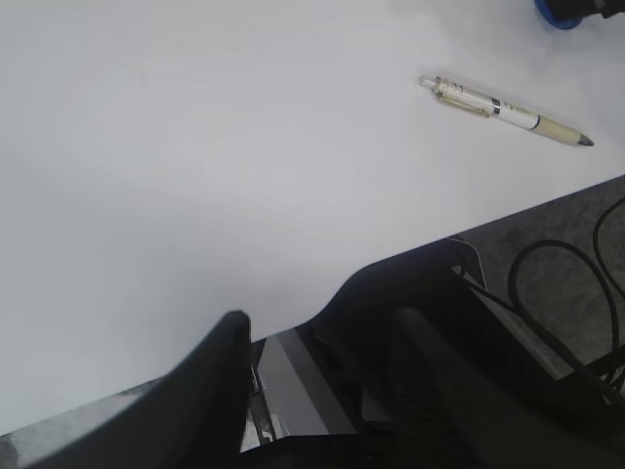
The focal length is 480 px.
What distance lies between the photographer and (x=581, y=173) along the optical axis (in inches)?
14.68

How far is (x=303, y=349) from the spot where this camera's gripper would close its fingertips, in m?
0.74

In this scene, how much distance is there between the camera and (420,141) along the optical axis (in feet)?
1.12

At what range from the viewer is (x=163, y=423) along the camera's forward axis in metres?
0.07

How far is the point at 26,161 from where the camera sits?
290mm

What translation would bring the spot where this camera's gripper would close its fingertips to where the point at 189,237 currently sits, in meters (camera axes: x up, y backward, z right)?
(0.019, -0.192, -0.082)

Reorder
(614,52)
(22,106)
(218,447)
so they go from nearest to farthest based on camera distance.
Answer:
(218,447)
(22,106)
(614,52)

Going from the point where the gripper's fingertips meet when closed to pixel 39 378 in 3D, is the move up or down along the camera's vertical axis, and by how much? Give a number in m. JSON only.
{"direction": "down", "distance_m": 0.067}

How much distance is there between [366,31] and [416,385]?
282 millimetres

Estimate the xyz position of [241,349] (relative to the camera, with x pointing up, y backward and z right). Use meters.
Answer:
(-0.028, -0.105, -0.016)

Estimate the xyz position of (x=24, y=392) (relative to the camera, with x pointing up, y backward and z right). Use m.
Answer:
(-0.106, -0.297, -0.177)

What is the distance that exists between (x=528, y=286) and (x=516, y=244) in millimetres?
116

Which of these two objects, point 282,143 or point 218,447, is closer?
point 218,447

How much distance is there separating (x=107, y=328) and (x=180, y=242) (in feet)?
0.23

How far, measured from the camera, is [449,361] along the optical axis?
3.62 inches

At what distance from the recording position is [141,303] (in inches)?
12.15

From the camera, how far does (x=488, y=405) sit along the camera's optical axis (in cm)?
7.7

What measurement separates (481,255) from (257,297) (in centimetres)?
104.8

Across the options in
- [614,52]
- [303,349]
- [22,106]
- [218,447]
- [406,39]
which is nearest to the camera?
[218,447]

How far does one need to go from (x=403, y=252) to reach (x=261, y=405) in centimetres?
78.6

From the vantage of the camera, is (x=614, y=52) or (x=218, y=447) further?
(x=614, y=52)

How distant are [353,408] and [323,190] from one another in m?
0.44

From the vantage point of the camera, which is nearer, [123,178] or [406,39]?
[123,178]

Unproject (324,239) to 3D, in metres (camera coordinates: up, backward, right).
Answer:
(-0.015, -0.332, 0.008)

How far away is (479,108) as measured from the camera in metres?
0.35

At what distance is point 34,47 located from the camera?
28.7cm

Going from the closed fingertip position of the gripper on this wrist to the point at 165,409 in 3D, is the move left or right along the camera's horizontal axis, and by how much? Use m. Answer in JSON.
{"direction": "left", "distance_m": 0.025}
